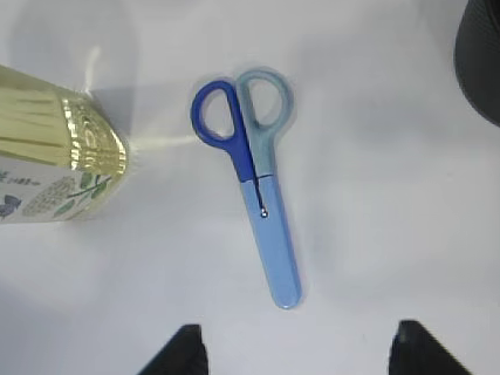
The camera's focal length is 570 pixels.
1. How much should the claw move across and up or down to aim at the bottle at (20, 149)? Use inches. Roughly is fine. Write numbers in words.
four inches left, zero inches up
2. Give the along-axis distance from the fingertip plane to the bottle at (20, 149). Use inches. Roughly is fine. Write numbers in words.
four inches
